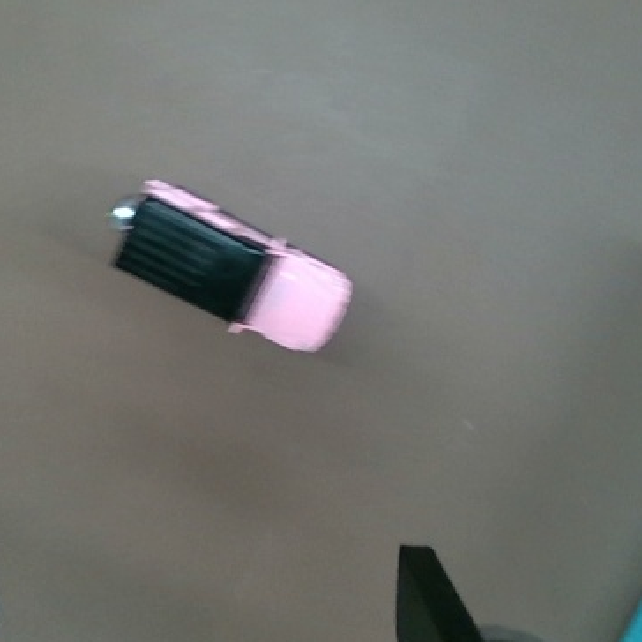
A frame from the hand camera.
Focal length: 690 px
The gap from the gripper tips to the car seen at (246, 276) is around 19.5 centimeters.
